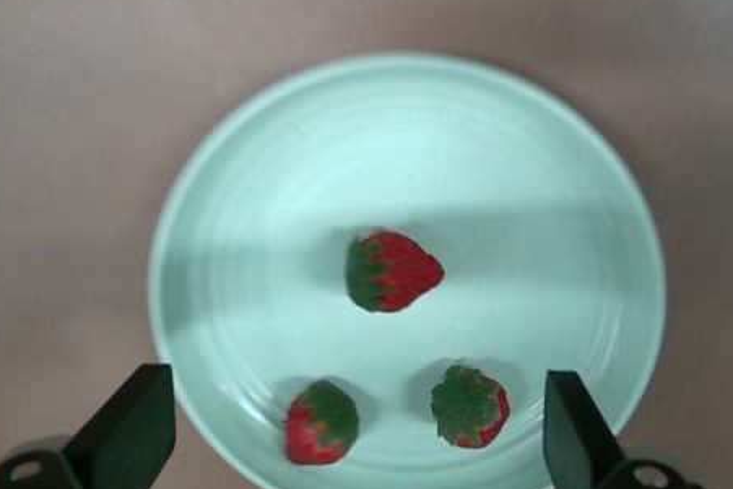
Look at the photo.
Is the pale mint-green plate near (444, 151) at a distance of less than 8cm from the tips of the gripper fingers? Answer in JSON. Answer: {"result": false}
